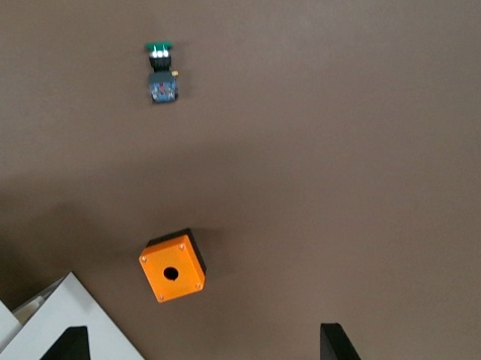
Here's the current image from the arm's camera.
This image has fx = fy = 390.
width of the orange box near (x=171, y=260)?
Just about 3.4 in.

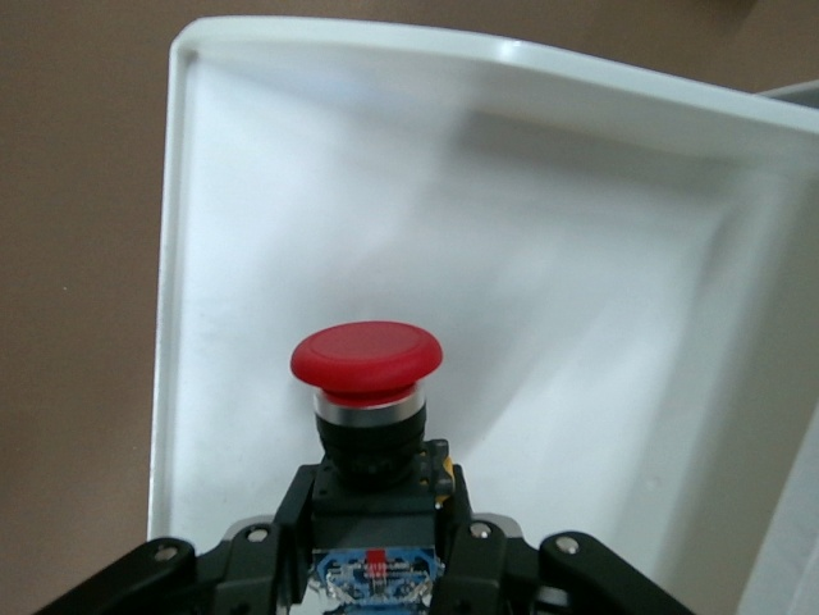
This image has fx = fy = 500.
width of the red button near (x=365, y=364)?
Just about 1.5 in.

